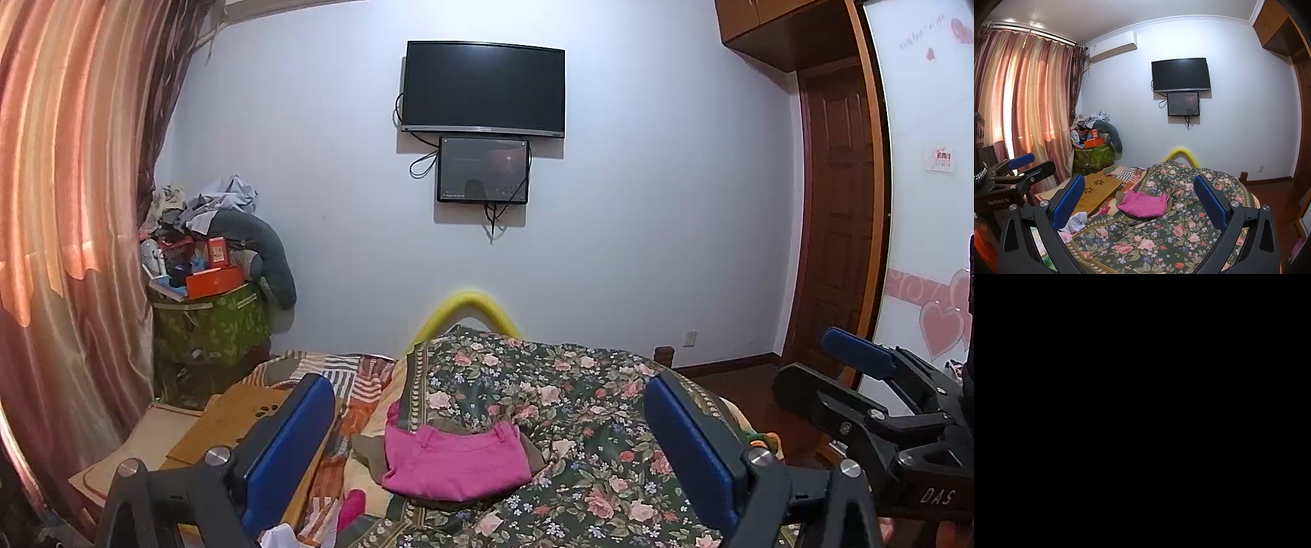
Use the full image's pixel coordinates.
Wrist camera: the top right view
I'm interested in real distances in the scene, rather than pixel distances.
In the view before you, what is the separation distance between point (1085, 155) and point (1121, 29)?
6.948 ft

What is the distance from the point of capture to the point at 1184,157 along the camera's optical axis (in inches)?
63.70

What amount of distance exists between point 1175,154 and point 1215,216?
5.392ft

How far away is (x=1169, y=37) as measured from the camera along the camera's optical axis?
1391 millimetres

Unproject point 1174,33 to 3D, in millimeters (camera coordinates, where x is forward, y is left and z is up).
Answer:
(1346, -515, 1500)

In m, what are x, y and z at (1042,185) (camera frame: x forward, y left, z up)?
(1.245, 1.215, -0.582)

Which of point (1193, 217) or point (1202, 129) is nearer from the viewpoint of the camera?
point (1193, 217)

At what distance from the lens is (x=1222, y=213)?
0.219 ft

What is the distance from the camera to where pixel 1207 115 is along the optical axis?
1.437 m

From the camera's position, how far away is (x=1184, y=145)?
1613 mm

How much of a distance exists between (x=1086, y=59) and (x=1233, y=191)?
108.49 inches

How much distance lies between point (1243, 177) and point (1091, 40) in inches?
117.89

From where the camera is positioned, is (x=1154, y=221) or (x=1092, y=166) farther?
(x=1092, y=166)

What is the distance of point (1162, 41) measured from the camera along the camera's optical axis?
144.2cm

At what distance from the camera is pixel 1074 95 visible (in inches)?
75.57

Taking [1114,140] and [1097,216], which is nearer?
[1097,216]

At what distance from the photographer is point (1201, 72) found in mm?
1301
